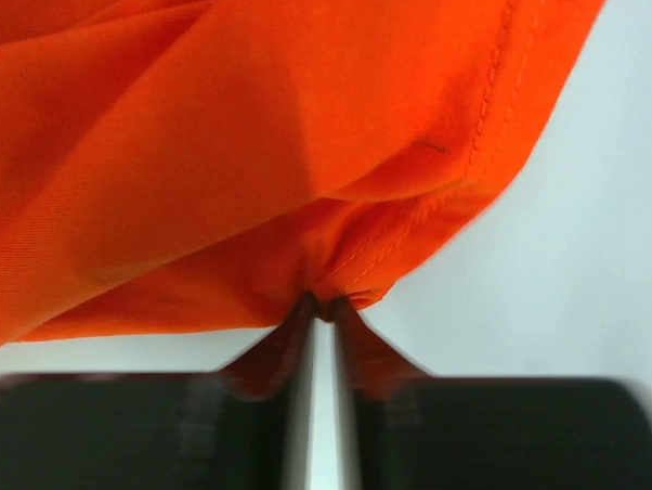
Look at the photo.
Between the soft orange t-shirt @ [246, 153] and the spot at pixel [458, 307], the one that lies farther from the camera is the spot at pixel [458, 307].
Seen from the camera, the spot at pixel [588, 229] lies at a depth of sixteen centimetres.
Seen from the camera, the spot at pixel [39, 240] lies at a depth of ten centimetres.
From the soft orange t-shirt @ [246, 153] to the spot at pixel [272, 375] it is six centimetres.
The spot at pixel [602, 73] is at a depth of fourteen centimetres.
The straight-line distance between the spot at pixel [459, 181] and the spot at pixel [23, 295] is thirteen centimetres.
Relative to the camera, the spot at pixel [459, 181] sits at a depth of thirteen centimetres.
